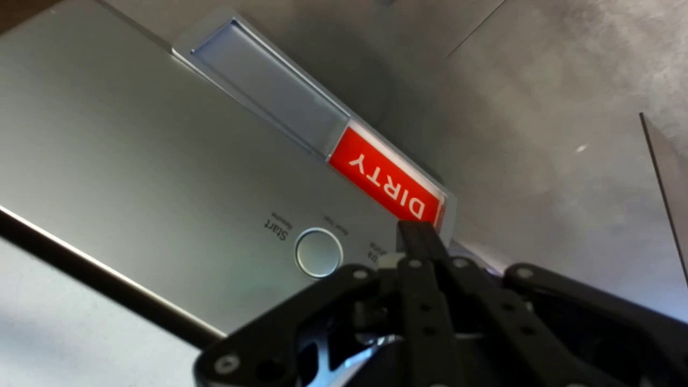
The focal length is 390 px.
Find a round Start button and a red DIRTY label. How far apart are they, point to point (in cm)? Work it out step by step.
Round Start button: at (319, 253), depth ≈ 17.4 cm
Red DIRTY label: at (384, 175), depth ≈ 22.7 cm
Offset in the image plane ≈ 5.0 cm
Depth offset = 22.7 - 17.4 = 5.3 cm
Total distance = √(offset in the image plane² + depth offset²) = √(5.0² + 5.3²) = 7.3 cm
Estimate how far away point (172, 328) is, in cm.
13.9
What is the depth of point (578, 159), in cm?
87.9
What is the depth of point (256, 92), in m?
0.198
